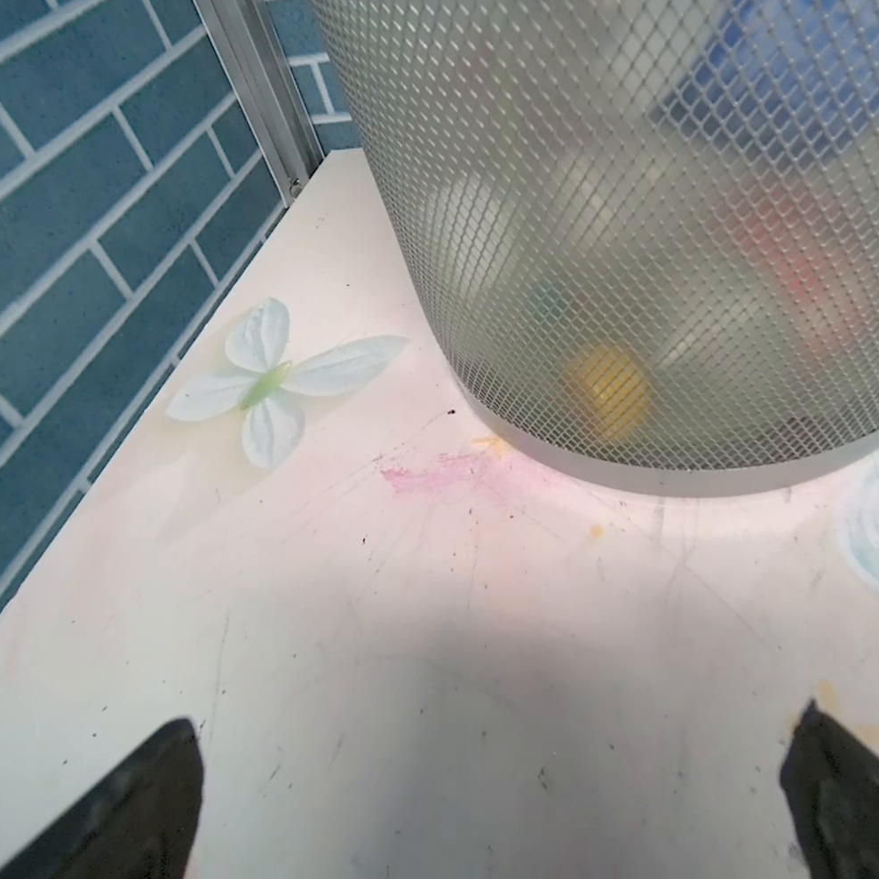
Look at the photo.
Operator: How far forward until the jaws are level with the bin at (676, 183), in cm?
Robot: 6.3
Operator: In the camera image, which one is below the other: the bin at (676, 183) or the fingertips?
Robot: the fingertips
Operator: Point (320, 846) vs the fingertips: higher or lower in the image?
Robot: lower
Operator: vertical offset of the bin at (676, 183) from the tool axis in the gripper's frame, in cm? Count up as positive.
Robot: 7.0
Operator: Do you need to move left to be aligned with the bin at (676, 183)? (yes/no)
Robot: no
